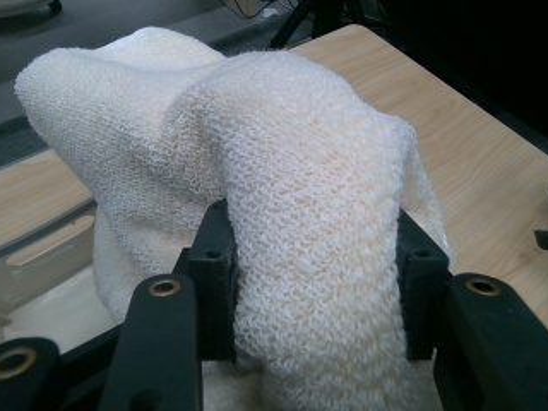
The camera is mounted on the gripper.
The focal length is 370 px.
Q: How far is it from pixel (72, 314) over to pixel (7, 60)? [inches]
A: approx 61.1 inches
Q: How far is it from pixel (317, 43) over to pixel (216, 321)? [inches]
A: approx 25.7 inches
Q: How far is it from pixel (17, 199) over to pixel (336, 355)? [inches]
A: approx 19.2 inches
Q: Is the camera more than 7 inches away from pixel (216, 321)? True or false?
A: false
